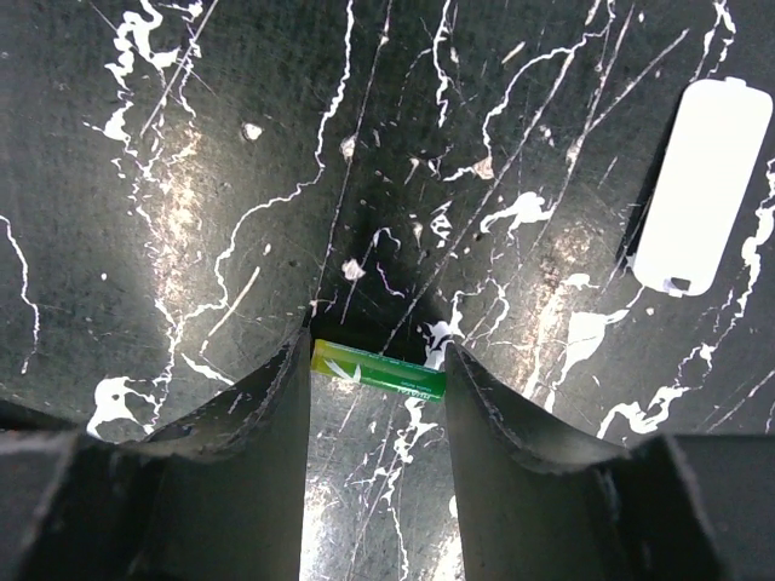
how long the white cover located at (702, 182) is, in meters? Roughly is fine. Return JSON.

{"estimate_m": 0.06}

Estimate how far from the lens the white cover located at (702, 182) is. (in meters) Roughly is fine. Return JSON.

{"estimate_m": 0.14}

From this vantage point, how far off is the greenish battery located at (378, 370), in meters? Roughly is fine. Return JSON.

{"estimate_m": 0.15}

